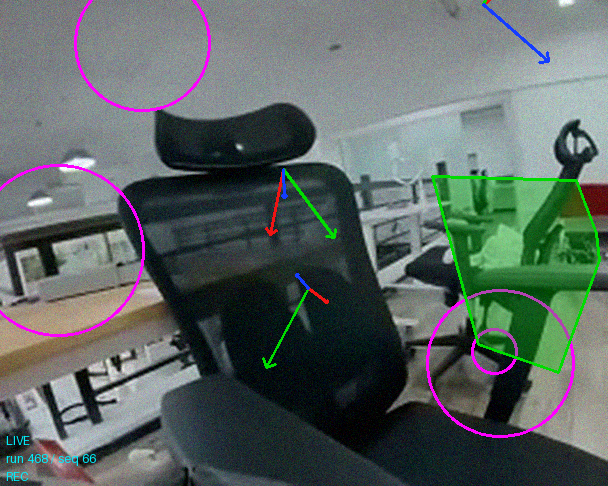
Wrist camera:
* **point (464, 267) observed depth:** 1.47 metres
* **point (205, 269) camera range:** 0.59 metres
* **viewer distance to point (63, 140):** 4.88 metres
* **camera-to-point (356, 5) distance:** 4.40 metres
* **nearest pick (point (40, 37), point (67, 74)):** point (40, 37)
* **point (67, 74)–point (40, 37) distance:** 0.84 metres
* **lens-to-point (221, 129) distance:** 0.70 metres
